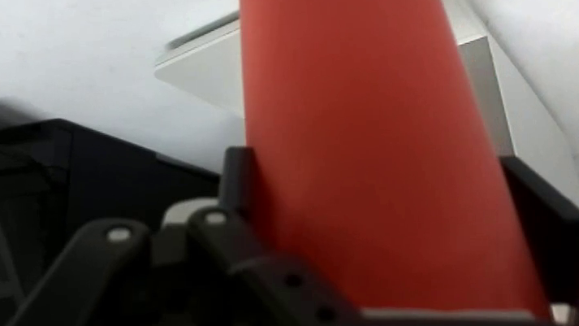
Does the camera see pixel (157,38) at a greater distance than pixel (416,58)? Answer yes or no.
Yes
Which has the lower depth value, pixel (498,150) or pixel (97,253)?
pixel (97,253)
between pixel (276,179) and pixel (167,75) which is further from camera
pixel (167,75)
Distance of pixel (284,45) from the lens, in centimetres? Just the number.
16.1
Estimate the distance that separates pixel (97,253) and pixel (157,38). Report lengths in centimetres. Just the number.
27.5
